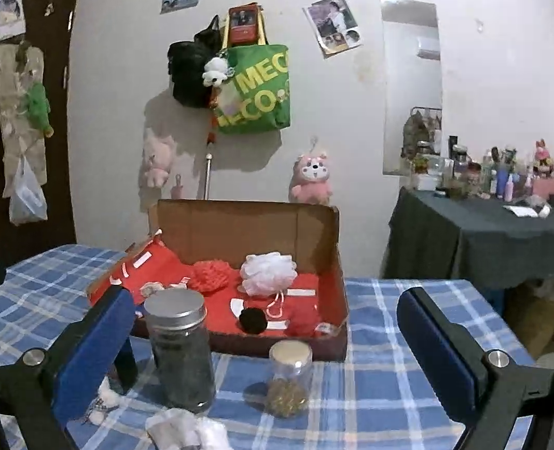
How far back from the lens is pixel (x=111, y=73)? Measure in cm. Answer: Maybe 144.9 cm.
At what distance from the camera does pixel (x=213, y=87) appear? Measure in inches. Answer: 48.8 in from the camera.
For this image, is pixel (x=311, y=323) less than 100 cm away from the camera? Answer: Yes
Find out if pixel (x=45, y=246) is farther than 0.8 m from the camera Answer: Yes
